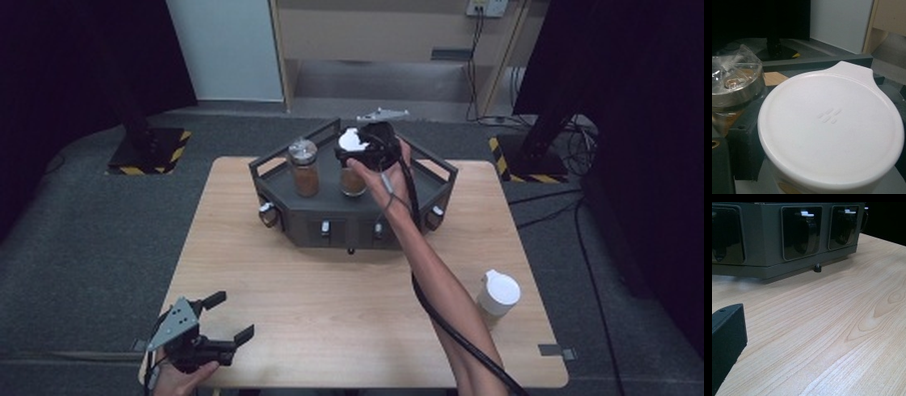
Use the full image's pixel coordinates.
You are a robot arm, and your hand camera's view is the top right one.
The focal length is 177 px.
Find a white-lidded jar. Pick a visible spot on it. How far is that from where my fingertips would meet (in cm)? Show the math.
Where the fingertips would meet: pixel (822, 107), depth ≈ 11.2 cm
White-lidded jar: pixel (831, 129), depth ≈ 7.5 cm
Ahead = object depth - fingertip depth = 7.5 - 11.2 = -3.7 cm
Right of the fingertips ≈ 0.1 cm
Down from the fingertips ≈ 0.7 cm
Total distance = √(ahead² + right² + down²) = √((-3.7)² + 0.1² + 0.7²) = 3.8 cm
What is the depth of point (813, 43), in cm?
194.7
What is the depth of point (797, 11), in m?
1.39
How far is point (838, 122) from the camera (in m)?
0.08
